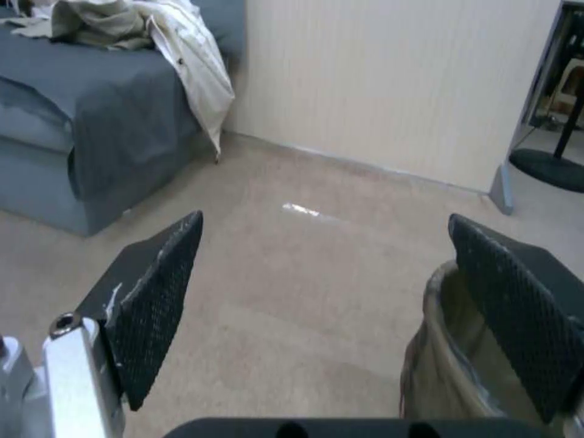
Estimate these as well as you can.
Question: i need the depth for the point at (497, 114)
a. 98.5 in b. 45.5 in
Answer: b. 45.5 in

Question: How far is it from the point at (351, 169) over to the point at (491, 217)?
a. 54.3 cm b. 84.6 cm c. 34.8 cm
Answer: a. 54.3 cm

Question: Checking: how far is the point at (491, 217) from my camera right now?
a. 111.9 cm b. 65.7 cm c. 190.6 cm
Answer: a. 111.9 cm

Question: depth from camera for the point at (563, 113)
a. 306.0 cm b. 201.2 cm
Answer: a. 306.0 cm

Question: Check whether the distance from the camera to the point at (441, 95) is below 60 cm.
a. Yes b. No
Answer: b. No

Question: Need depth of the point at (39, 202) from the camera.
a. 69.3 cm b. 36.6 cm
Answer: a. 69.3 cm

